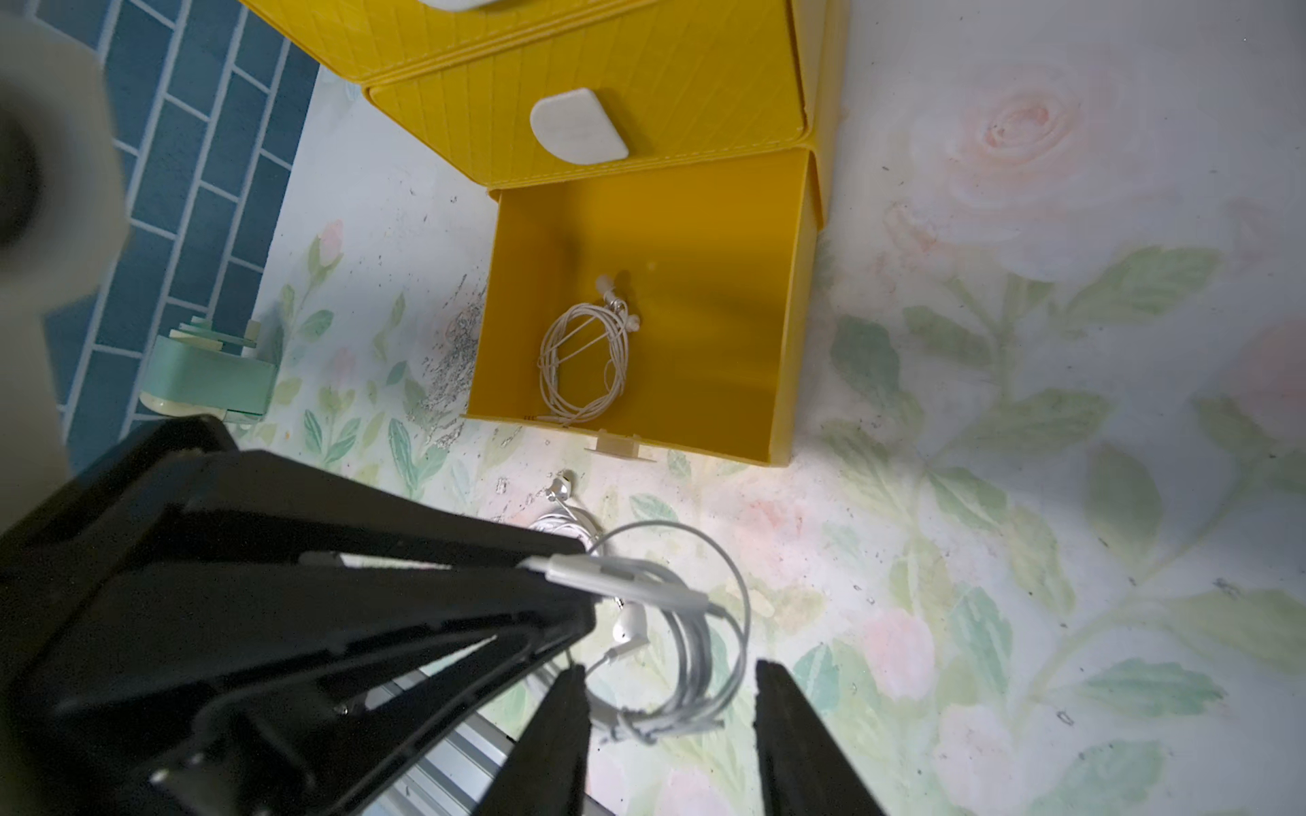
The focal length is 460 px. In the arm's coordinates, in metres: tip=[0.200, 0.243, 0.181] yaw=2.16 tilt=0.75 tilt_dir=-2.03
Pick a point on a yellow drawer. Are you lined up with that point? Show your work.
Yellow drawer: pixel (707, 246)
Going straight down, the gripper lands at: (691, 660)
Gap right in the picture ≈ -0.044 m (measured in the arm's xy plane; from this camera angle, the point appears right of the landing spot)
Gap up in the picture ≈ 0.184 m
Picture right, in the arm's axes = (cos(yaw), sin(yaw)) = (cos(2.16), sin(2.16)) = (-0.556, 0.831)
Picture up, in the arm's axes = (-sin(yaw), cos(yaw)) = (-0.831, -0.556)
Move = gap right × picture right + gap up × picture up = -0.044 × (-0.556, 0.831) + 0.184 × (-0.831, -0.556) = (-0.128, -0.139) m
New position = tip + move = (0.200, 0.243) + (-0.128, -0.139) = (0.072, 0.104) m
Length of the move = √((-0.128)² + (-0.139)²) = 0.189 m
Lined up (within 0.02 m)? 0.189 ≥ 0.02, so no
